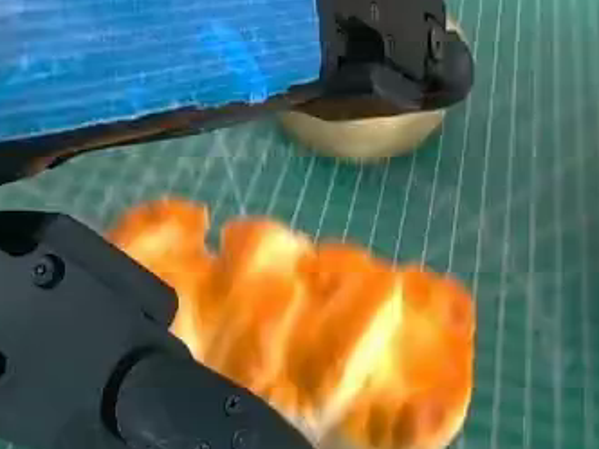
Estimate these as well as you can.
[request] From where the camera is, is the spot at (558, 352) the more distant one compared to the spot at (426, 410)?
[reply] Yep.
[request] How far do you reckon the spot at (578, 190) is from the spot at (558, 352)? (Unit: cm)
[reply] 7.4
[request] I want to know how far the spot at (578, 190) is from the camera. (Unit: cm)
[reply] 26.6
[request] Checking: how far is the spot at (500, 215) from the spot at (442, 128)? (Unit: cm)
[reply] 4.9
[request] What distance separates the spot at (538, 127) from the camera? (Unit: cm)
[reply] 28.9
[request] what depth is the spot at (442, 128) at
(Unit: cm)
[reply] 28.7
